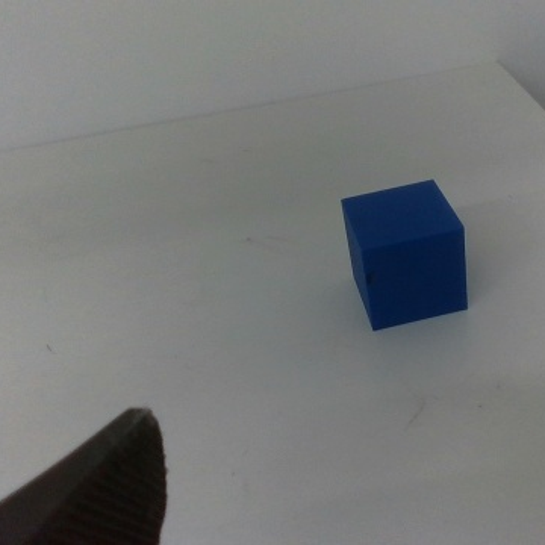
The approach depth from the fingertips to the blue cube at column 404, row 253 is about 20.7 centimeters.
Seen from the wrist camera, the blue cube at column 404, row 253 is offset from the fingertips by 2.7 centimeters right.
